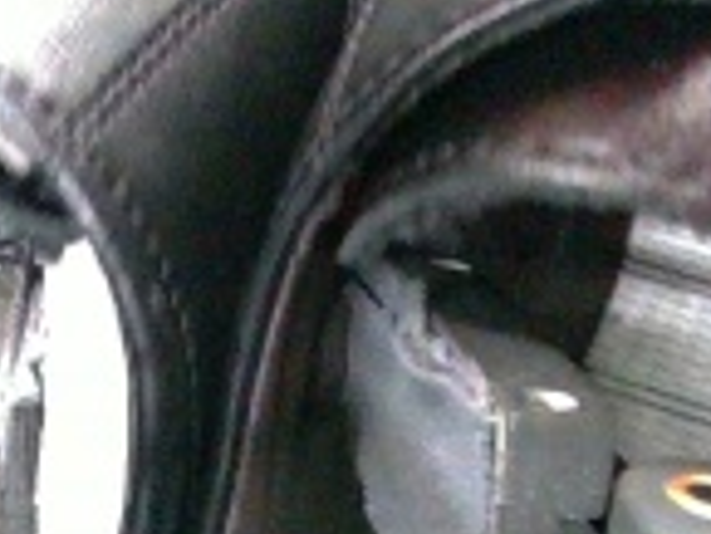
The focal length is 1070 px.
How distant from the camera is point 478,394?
7.9cm

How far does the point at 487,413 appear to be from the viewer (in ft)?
0.26

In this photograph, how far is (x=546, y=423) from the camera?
0.08 m

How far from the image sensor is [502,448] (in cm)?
7.7

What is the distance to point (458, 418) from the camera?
0.08 m

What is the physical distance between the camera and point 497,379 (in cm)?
7.9
